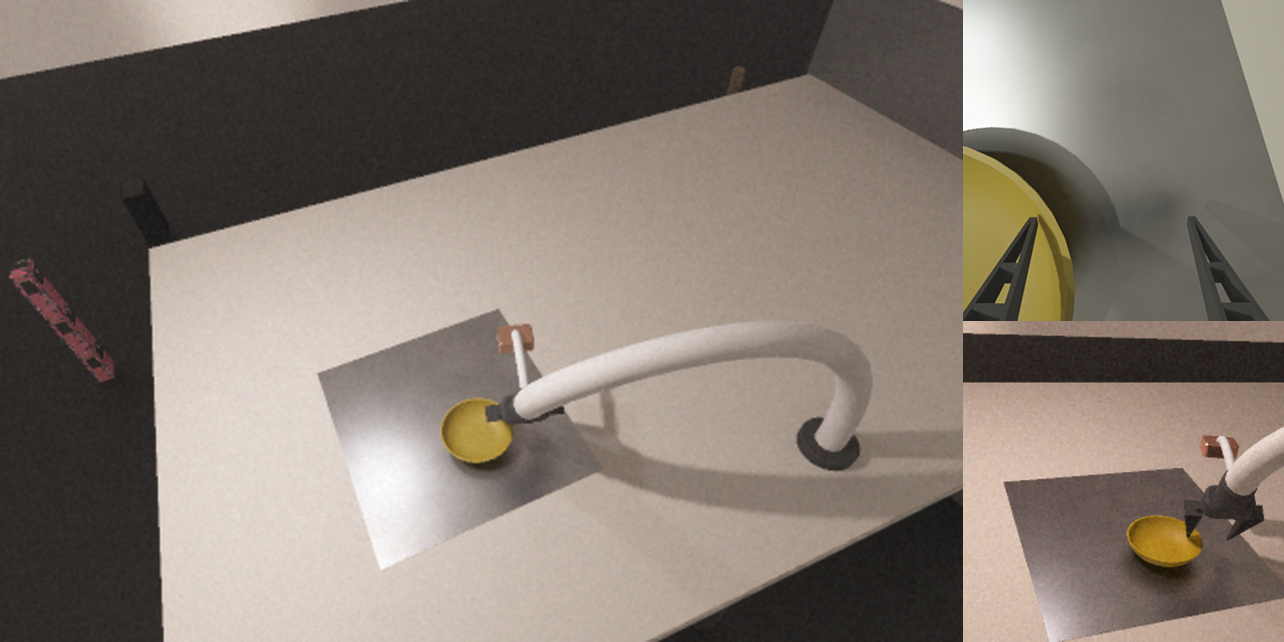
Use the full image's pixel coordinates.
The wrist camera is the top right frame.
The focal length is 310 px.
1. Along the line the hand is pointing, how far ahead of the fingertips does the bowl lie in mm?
7 millimetres
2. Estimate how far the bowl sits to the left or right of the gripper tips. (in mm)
Left: 65 millimetres
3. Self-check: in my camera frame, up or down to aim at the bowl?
Down
